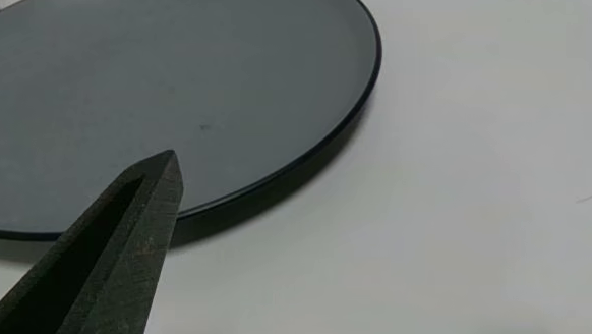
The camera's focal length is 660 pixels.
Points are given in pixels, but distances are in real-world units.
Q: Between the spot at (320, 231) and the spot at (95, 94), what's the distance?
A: around 15.2 cm
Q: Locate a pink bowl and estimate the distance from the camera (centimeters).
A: I can't find the pink bowl in this picture.
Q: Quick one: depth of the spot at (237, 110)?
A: around 32.2 cm
